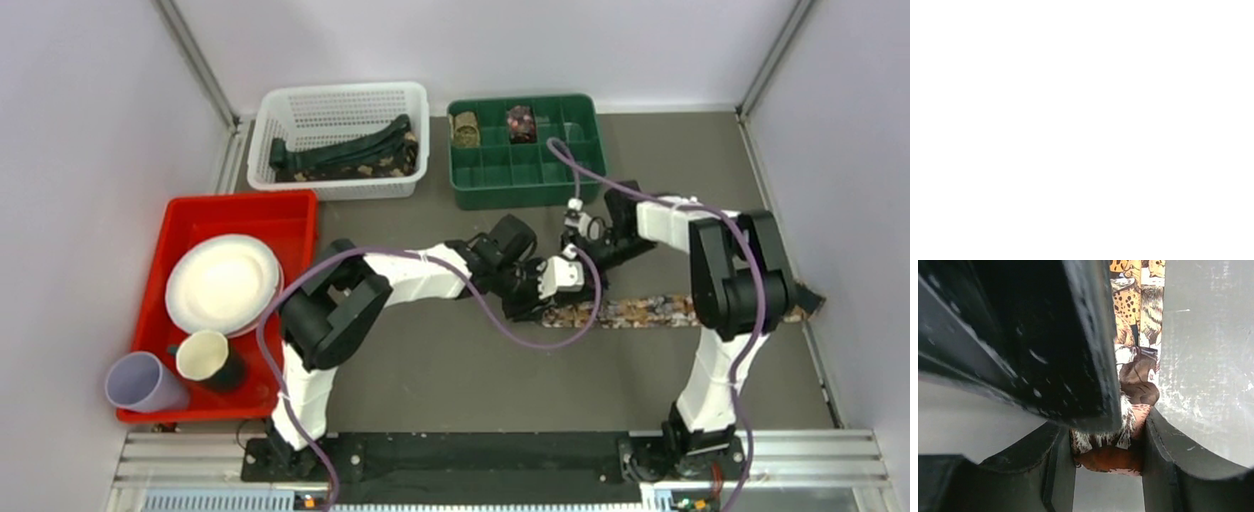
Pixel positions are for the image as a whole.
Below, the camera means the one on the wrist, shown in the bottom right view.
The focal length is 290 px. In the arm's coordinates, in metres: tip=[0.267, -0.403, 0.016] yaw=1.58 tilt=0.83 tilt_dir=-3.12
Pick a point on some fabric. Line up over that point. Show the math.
Fabric: at (1110, 447)
Where the gripper would land: (1108, 406)
Error right in the image ≈ 0.001 m
Error up in the image ≈ -0.011 m
Image right, in the arm's axes = (cos(yaw), sin(yaw)) = (cos(1.58), sin(1.58)) = (-0.009, 1.000)
Image up, in the arm's axes = (-sin(yaw), cos(yaw)) = (-1.000, -0.009)
Move = error right × image right + error up × image up = 0.001 × (-0.009, 1.000) + (-0.011) × (-1.000, -0.009) = (0.011, 0.001) m
Goal = tip + move = (0.267, -0.403) + (0.011, 0.001) = (0.278, -0.402) m
Length of the move = √(0.011² + 0.001²) = 0.011 m
Already lined up (within 0.02 m)? 0.011 < 0.02, so yes
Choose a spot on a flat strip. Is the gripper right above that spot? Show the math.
Flat strip: at (1136, 304)
Where the gripper would land: (1108, 406)
Error right in the image ≈ 0.012 m
Error up in the image ≈ 0.050 m
Image right, in the arm's axes = (cos(yaw), sin(yaw)) = (cos(1.58), sin(1.58)) = (-0.009, 1.000)
Image up, in the arm's axes = (-sin(yaw), cos(yaw)) = (-1.000, -0.009)
Move = error right × image right + error up × image up = 0.012 × (-0.009, 1.000) + 0.050 × (-1.000, -0.009) = (-0.050, 0.012) m
Goal = tip + move = (0.267, -0.403) + (-0.050, 0.012) = (0.217, -0.391) m
Length of the move = √((-0.050)² + 0.012²) = 0.051 m
Lined up (within 0.02 m)? 0.051 ≥ 0.02, so no
